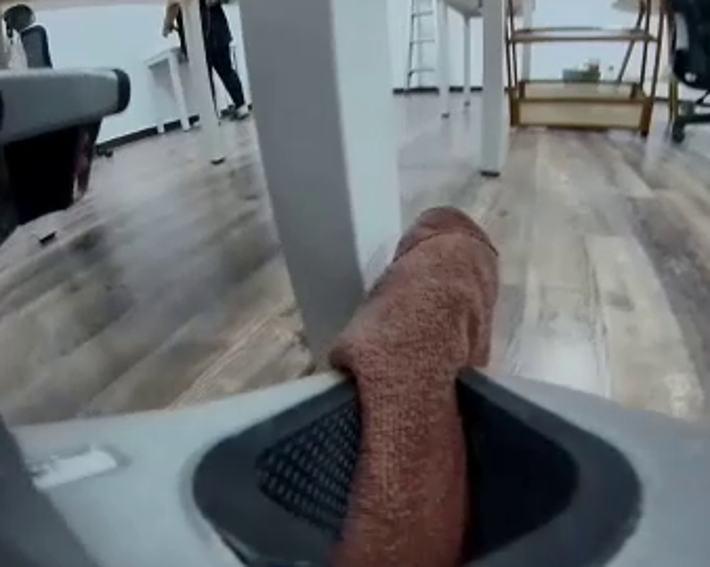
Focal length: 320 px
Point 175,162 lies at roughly 1414 mm from the camera.
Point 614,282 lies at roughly 339 mm from the camera.
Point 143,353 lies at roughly 391 mm from the camera.
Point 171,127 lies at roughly 2999 mm from the camera.
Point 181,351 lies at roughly 389 mm from the camera.
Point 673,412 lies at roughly 193 mm from the camera.
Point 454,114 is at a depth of 1704 mm.
